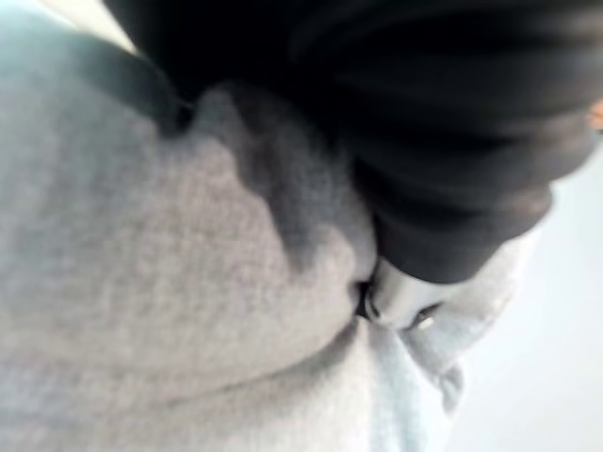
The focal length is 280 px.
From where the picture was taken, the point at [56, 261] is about two inches away.
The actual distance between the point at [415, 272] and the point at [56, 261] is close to three inches.
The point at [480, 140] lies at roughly two inches from the camera.
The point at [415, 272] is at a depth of three inches.
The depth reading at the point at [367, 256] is three inches.
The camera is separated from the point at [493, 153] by two inches.
